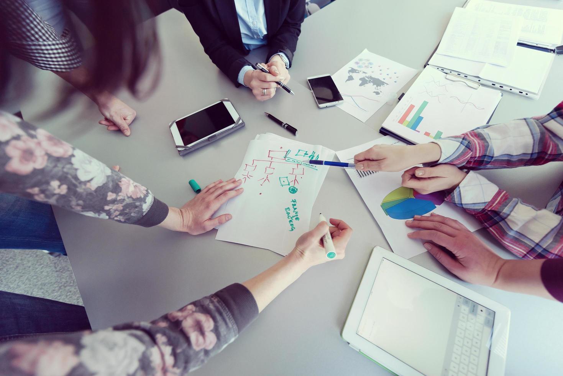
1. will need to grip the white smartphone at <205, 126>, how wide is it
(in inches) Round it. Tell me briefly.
3 inches or so.
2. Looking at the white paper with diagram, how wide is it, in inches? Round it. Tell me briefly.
About 8 inches, judging by the image.
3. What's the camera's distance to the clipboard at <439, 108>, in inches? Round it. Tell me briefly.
26 inches.
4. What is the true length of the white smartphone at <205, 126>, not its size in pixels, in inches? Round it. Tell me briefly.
Looks like 6 inches.
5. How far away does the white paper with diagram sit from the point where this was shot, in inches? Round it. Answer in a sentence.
The white paper with diagram sits about 23 inches away.
